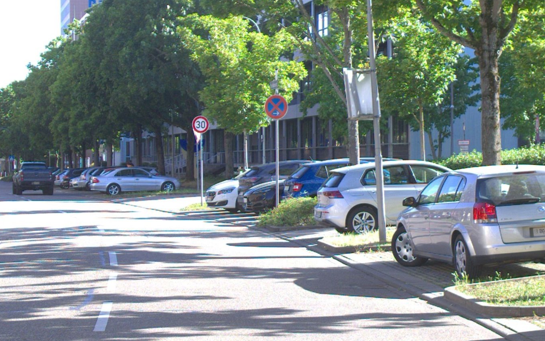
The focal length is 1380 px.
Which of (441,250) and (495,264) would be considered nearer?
(495,264)

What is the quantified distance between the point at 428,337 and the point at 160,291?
514cm

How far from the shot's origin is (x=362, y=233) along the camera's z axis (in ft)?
86.1

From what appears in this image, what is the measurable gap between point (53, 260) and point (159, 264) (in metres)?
1.83

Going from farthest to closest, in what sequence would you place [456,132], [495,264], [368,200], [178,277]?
[456,132], [368,200], [178,277], [495,264]

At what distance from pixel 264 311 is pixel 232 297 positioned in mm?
1549

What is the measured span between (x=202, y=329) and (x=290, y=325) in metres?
0.94

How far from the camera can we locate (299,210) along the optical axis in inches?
1282

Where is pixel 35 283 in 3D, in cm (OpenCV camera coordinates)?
(-316, 149, 1837)

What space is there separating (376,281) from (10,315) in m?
6.33

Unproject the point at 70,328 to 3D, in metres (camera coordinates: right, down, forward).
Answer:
(-1.94, 1.51, 13.21)

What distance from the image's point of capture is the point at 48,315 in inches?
571

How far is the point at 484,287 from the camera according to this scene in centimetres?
1640

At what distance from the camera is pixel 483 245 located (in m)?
17.6

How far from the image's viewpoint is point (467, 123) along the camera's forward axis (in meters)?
71.9

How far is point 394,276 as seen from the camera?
1942 centimetres

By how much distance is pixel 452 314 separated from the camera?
14.8 m

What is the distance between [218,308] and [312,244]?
11.6 meters

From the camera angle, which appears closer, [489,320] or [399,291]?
[489,320]

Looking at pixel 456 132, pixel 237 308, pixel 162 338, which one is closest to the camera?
pixel 162 338

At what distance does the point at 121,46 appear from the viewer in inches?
2656

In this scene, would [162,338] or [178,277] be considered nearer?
[162,338]

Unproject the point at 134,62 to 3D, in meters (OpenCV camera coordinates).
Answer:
(-6.64, -5.16, 66.47)
